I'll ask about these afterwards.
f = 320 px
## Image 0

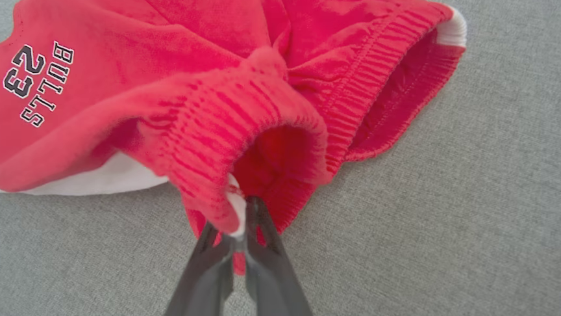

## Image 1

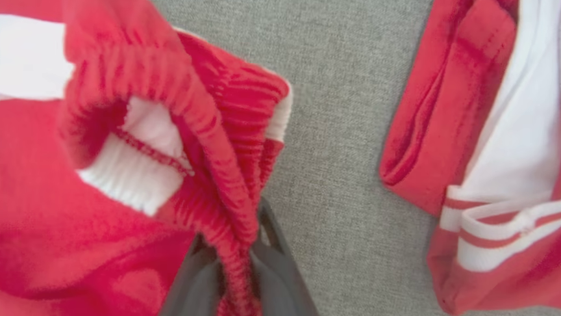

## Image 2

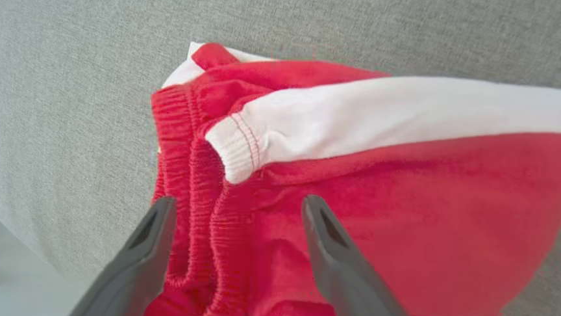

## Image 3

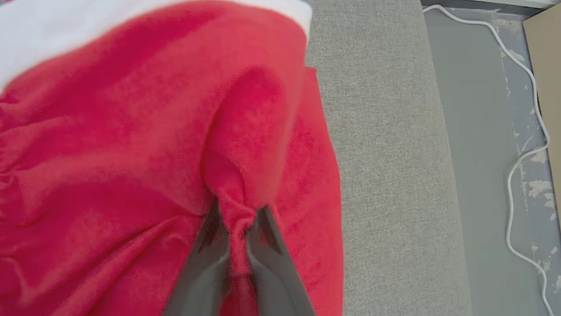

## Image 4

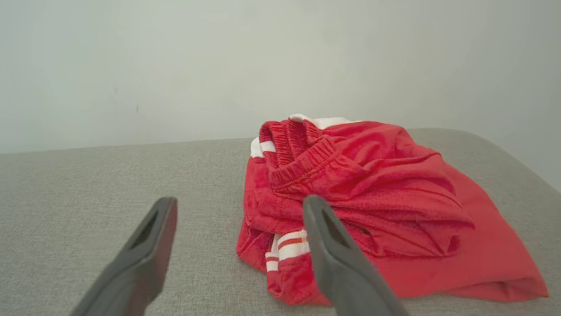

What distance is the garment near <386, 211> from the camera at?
23.1 centimetres.

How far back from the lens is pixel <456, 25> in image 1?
13.4 centimetres.

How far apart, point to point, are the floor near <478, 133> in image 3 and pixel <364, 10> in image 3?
59.9 centimetres.

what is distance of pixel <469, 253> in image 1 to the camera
10.6 centimetres.

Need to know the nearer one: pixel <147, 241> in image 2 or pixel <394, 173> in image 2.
Pixel <147, 241> in image 2.

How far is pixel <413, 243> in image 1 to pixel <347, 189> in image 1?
3.4 centimetres.

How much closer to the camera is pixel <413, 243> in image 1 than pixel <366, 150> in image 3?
11.1 centimetres.

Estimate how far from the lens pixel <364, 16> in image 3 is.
26.8 centimetres.

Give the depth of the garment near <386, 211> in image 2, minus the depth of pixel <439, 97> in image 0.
-4.7 centimetres.

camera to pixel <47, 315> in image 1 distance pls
12.0 centimetres.

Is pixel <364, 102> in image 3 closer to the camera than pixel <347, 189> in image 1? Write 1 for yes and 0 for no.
0

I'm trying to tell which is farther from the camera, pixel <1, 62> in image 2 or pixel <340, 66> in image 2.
Pixel <1, 62> in image 2.

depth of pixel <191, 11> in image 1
13.5 centimetres.

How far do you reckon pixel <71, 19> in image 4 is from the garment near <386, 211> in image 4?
56.9 centimetres.

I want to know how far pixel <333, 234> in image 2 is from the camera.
8.6 centimetres.

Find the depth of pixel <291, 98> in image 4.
59.7 centimetres.

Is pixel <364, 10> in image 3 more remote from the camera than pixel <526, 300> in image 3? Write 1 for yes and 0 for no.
0

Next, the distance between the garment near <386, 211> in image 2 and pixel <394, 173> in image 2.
1.4 centimetres.

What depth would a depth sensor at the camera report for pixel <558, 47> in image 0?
17.1 centimetres.

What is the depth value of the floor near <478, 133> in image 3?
74.1 centimetres.

